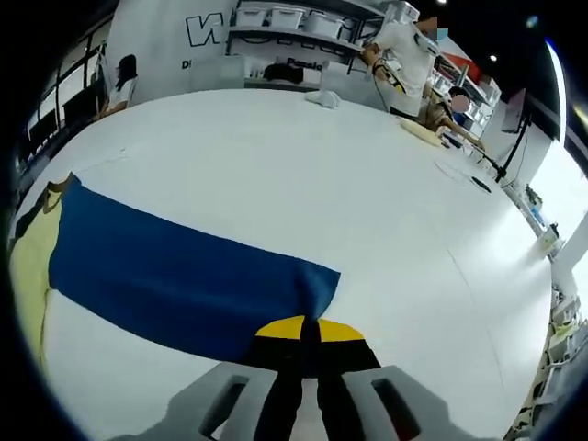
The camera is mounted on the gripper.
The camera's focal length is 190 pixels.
Tell me the distance from the viewpoint to the spot at 176,129. In centimetres, please. Don't use digits.
Answer:
thirty centimetres
Find the distance between the spot at 269,185 and the camera. In centimetres, please. Don't use digits.
Answer:
twenty-two centimetres
If I'm looking through this camera, how far away is the spot at 308,135 in centimetres? Don't use digits.
Answer:
thirty-five centimetres
I need to know which of the spot at 190,125 and the spot at 427,327 is farther from the camera.
Answer:
the spot at 190,125
